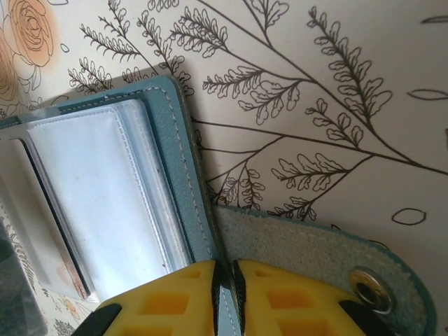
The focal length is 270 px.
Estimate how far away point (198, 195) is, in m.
0.084
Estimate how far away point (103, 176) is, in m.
0.102
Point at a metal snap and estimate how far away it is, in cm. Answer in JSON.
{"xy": [367, 285], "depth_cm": 6.7}
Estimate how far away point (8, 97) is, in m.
0.132
